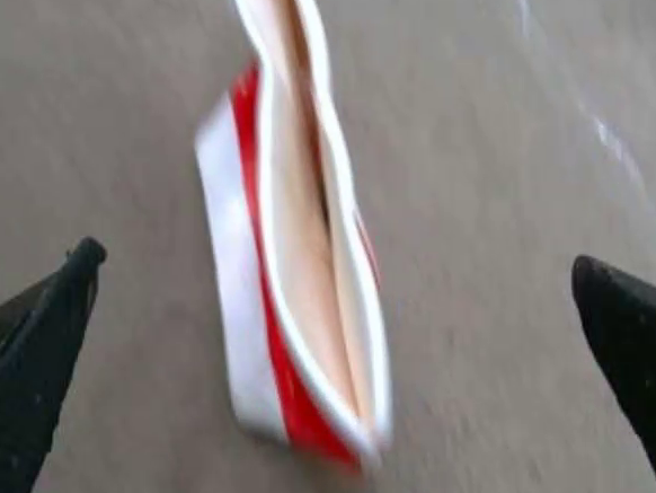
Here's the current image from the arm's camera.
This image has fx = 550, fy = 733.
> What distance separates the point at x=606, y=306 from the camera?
~112 millimeters
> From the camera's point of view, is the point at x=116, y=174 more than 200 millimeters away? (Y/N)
Y
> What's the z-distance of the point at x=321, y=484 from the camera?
~208 millimeters
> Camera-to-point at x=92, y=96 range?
~250 millimeters
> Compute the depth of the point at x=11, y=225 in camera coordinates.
~208 millimeters
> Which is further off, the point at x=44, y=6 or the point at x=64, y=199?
the point at x=44, y=6
